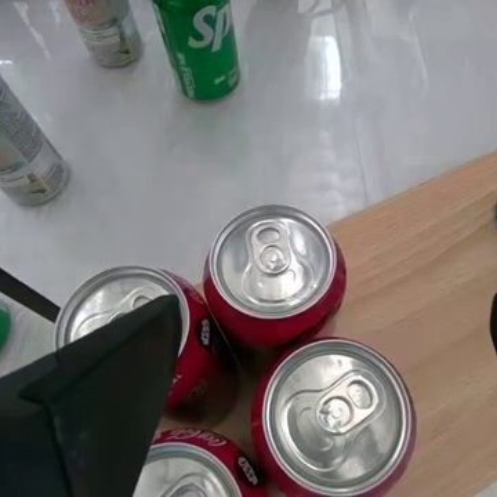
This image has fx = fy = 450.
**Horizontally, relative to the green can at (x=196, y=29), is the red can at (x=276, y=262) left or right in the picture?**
Right.

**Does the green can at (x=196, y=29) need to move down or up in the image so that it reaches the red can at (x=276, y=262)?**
Down.

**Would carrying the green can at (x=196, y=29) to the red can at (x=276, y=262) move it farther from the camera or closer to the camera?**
Closer.

